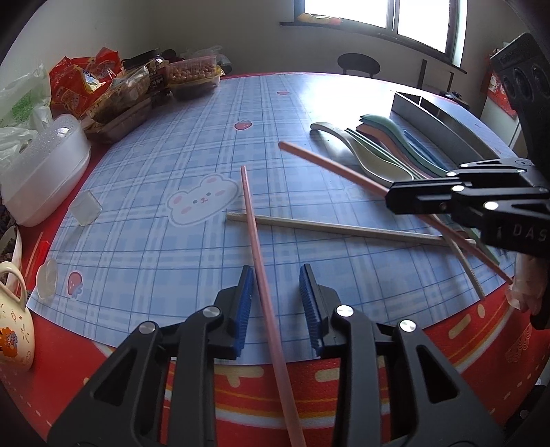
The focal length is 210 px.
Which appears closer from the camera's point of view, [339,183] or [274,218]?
[274,218]

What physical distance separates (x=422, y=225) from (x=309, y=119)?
0.680 feet

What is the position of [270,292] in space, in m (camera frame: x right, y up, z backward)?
(-0.003, -0.044, -0.125)

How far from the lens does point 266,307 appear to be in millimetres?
113

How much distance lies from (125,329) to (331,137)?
0.280m

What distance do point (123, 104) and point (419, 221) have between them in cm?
43.8

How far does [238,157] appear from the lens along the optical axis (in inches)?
8.45

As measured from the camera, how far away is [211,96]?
0.369 m

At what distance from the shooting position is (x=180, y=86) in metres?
0.331

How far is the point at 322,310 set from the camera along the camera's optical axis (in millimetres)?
79

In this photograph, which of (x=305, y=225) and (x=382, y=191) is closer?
(x=382, y=191)

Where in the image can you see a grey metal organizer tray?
(444, 124)

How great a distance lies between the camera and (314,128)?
0.241 m

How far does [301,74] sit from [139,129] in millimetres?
429

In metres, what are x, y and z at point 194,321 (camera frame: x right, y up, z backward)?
(-0.030, -0.037, -0.069)

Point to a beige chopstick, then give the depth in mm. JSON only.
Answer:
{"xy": [337, 227], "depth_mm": 149}

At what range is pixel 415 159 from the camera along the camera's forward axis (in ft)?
0.648

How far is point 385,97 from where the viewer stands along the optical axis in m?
0.380

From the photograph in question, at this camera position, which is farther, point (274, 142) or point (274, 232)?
point (274, 142)
